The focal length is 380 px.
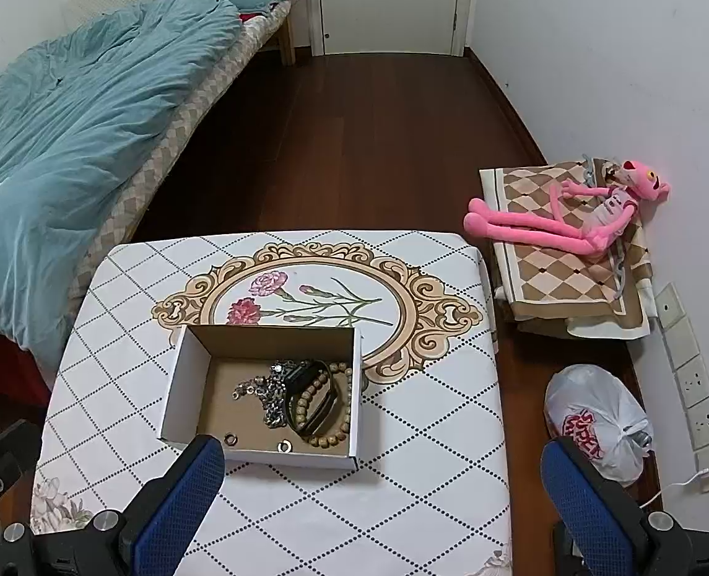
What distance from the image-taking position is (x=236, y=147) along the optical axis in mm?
1467

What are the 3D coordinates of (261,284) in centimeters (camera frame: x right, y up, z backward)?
(-11.5, 0.5, -46.5)

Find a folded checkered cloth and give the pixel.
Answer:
[546, 280]

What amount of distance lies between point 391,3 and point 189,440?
2.33 m

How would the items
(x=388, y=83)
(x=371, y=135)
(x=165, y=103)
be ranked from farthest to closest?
(x=388, y=83) > (x=371, y=135) > (x=165, y=103)

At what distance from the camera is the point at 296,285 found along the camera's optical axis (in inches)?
18.16

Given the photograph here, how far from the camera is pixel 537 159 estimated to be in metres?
1.25

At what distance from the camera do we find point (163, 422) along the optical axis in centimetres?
29.5

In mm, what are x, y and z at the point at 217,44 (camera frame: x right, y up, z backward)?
(-416, 732, -919)

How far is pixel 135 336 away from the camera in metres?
0.43

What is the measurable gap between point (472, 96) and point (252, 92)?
1.12 metres

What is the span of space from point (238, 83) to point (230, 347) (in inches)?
79.98

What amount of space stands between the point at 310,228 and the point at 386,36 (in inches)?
62.91

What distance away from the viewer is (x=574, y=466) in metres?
0.08

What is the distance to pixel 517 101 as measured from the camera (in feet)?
4.57

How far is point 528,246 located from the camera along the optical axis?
78.2cm

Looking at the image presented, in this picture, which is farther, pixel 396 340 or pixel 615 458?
pixel 615 458

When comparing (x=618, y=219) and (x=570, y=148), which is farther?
(x=570, y=148)
